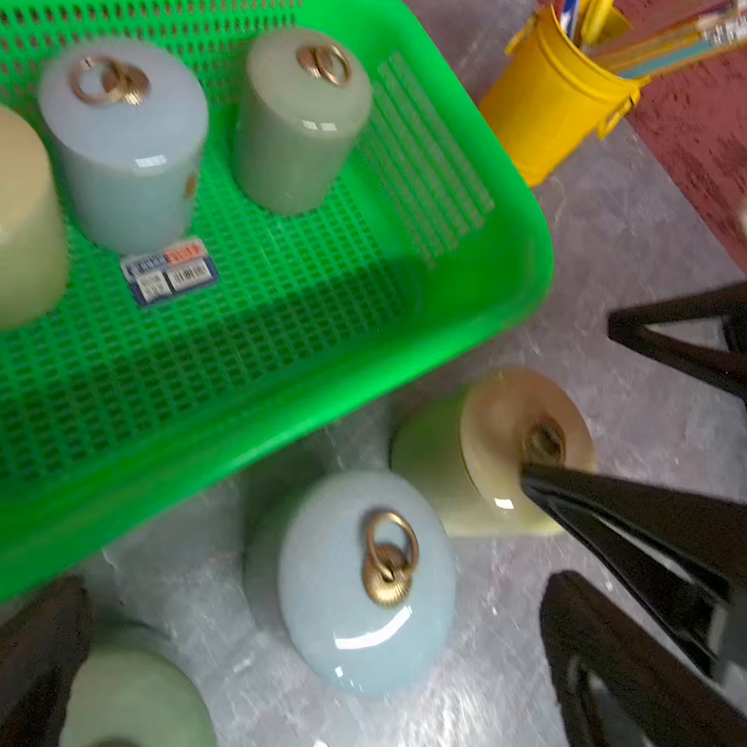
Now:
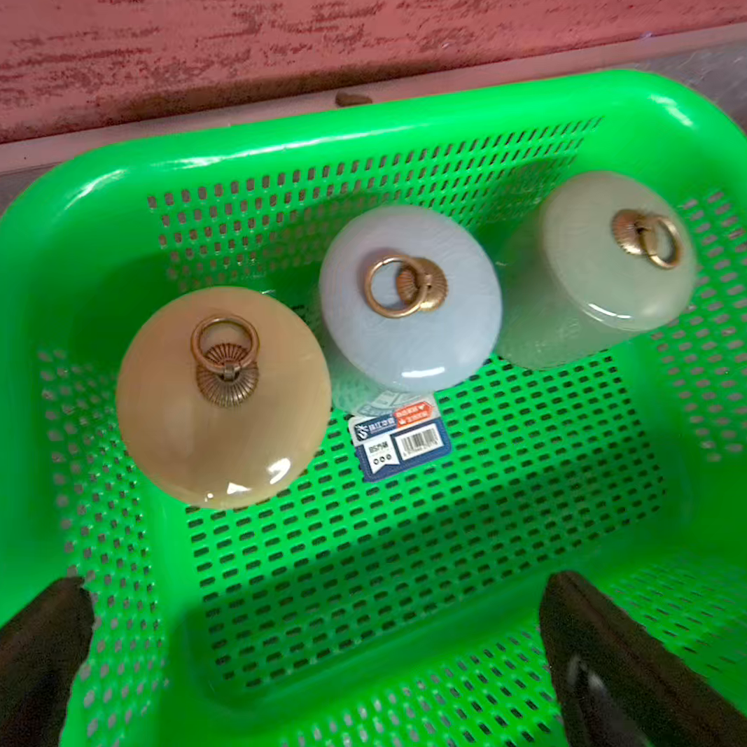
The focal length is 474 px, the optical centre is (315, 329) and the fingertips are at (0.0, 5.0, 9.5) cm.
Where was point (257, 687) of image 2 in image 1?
[35, 479]
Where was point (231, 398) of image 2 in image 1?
out of view
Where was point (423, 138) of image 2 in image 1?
out of view
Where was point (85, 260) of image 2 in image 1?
out of view
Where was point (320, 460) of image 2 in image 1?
[94, 294]
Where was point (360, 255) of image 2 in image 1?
[71, 63]
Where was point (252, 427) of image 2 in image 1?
out of view
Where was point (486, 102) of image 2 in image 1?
out of view
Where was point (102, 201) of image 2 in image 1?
out of view
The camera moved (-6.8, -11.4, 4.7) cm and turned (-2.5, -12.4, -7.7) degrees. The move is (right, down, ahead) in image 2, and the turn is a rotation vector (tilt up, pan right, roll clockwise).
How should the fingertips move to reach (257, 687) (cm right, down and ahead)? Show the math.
In image 1: (35, 479)
Lens distortion: small
Without the rotation = (35, 479) rotated by (2.5, 12.4, 7.7) degrees = (148, 415)
Shift in y = 415 - 687 = -272 px
Pixels from centre = 415 - 329 = 86 px
Depth = (focal length * move down - pixels from centre * move ahead) / shift = (474 * (-11.4) - 86 * 4.7) / (-272) = (-5403.6 - 404.2) / (-272) = -5807.8 / (-272) = 21.4 cm
Right of the camera ~ -2.6 cm
Down from the camera ~ 15.2 cm
Offset = (right, down, depth) - fingertips = (-2.6, 15.2, 21.4) - (0.0, 5.0, 9.5) = (-2.6, 10.2, 11.9) cm
Would the fingertips close on that exact spot? no
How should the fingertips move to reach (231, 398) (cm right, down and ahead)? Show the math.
In image 1: out of view, so can't triangulate
Estimated depth ~ 16.5 cm
Right of the camera ~ -2.9 cm
Down from the camera ~ 2.2 cm
Offset = (right, down, depth) - fingertips = (-2.9, 2.2, 16.5) - (0.0, 5.0, 9.5) = (-2.9, -2.8, 7.0) cm
Would the fingertips close on that exact spot? no
